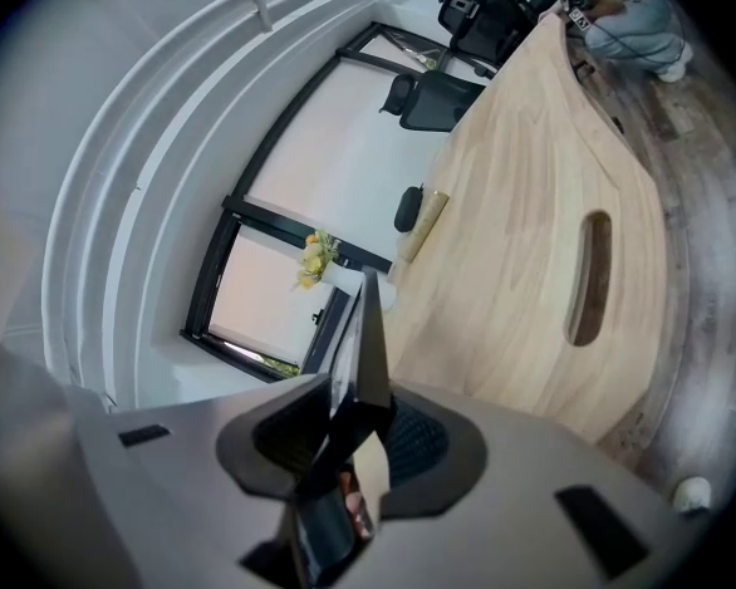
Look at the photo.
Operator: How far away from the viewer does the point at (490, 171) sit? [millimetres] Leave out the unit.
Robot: 289
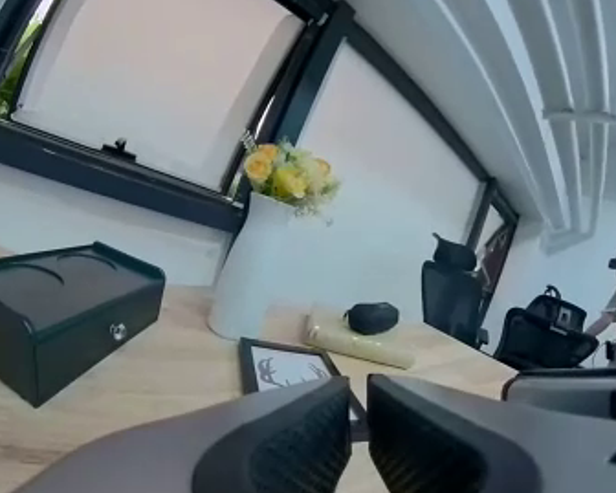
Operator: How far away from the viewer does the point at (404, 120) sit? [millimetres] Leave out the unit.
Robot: 1253
